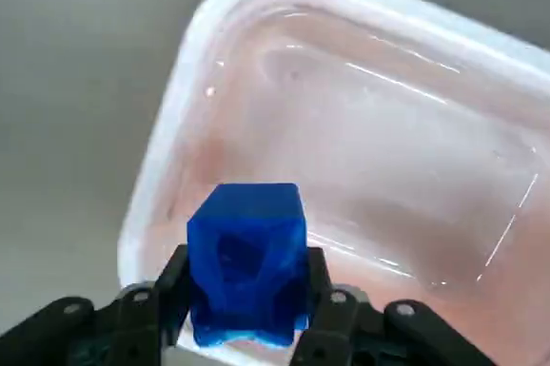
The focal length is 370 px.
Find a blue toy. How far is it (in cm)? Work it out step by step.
Location: (248, 262)
Edges: (190, 268), (308, 262)
Apparent size = √((308 − 190)² + (268 − 262)²) = 118 px
True size ≈ 4.2 cm
Depth = focal length × true size / apparent size = 370 × 4.2 / 118 = 13.2 cm
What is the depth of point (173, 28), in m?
0.324
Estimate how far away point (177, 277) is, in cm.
12.2
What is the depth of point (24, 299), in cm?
39.0
